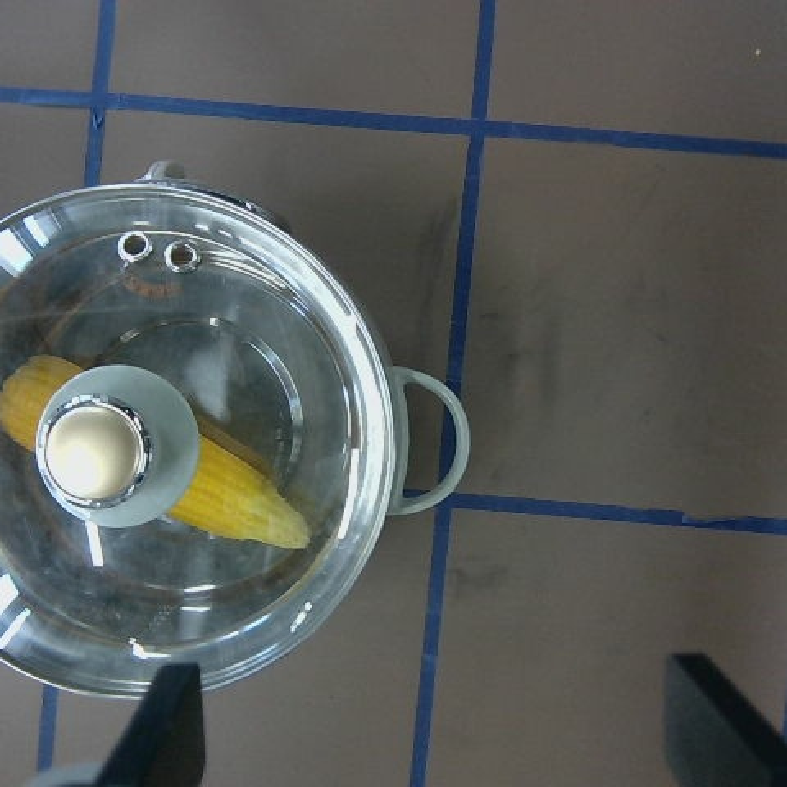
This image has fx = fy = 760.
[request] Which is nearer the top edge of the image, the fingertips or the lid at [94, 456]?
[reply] The lid at [94, 456] is closer to the top edge than the fingertips.
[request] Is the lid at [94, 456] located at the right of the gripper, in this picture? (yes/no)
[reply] No.
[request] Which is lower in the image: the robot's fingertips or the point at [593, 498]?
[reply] The robot's fingertips are lower in the image.
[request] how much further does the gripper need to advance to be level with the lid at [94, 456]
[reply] About 13.4 cm, forward only.
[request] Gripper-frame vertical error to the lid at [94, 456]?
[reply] Move the gripper 2.2 cm up.
